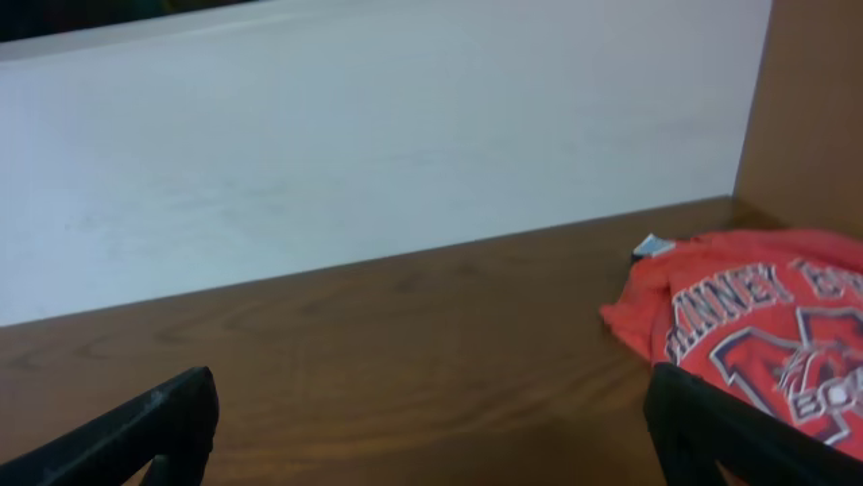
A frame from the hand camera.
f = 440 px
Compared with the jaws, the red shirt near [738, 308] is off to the right.
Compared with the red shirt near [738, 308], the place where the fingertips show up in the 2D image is lower.
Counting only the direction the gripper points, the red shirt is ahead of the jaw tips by 27.2 cm.
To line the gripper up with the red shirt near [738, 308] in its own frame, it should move 28.7 cm right and 15.4 cm down.
